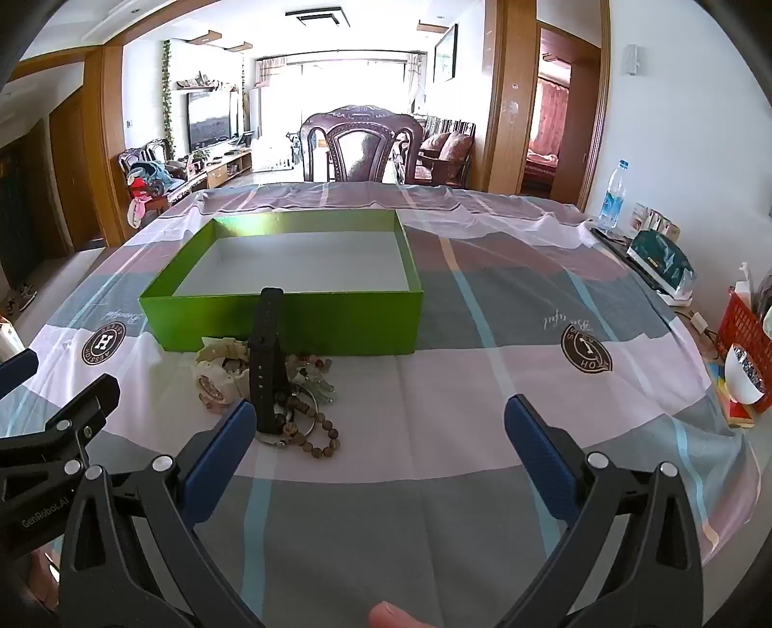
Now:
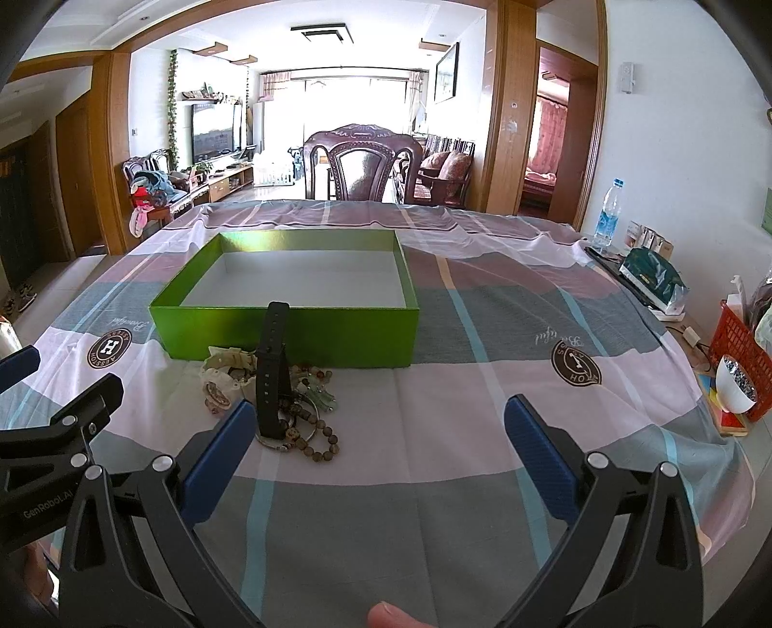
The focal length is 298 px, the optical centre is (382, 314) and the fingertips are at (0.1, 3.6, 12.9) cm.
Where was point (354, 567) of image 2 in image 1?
[356, 570]
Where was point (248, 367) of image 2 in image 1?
[243, 357]
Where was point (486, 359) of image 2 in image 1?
[493, 344]
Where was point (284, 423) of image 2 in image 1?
[281, 418]
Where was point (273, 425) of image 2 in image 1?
[269, 420]
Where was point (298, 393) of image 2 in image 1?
[296, 385]
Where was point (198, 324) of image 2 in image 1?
[191, 314]
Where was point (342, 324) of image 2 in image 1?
[341, 309]
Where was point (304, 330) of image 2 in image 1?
[301, 316]
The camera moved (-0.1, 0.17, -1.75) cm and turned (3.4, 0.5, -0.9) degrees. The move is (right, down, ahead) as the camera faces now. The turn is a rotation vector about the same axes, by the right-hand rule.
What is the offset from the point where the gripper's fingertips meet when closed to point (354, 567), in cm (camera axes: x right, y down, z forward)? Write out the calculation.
Same point in image 1: (356, 570)
Lens distortion: too large to triangulate
Depth ≈ 14.3 cm
Right of the camera ≈ -1.8 cm
Down from the camera ≈ 16.8 cm
Offset = (right, down, depth) − fingertips = (-1.8, 16.8, 14.3) − (0.1, 3.6, 12.9) = (-1.9, 13.2, 1.4) cm
If I closed now, would that point be between the fingertips? no
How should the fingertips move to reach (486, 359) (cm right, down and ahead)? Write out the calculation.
Same point in image 1: (493, 344)
Lens distortion: small
Corrected for the turn = (493, 344) rotated by (-3.4, -0.5, 0.9) degrees = (490, 364)
Shift in y = 364 − 359 = 5 px, too small to triangulate
Depth ≈ 31.9 cm
Right of the camera ≈ 11.7 cm
Down from the camera ≈ 5.0 cm
Offset = (right, down, depth) − fingertips = (11.7, 5.0, 31.9) − (0.1, 3.6, 12.9) = (11.6, 1.4, 19.0) cm
If I closed now, would that point be between the fingertips? no
